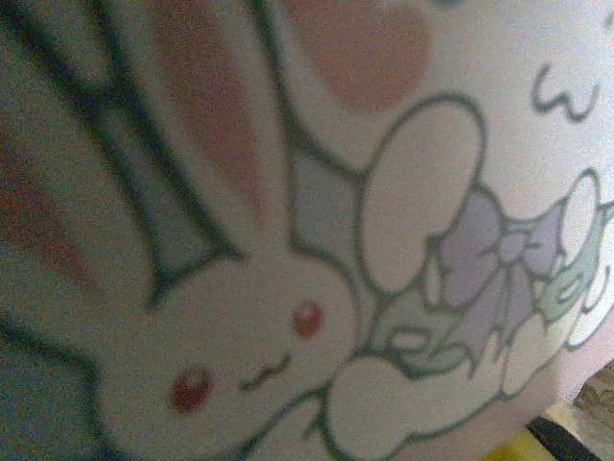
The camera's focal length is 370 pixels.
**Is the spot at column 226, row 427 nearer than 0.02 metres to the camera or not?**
Nope.

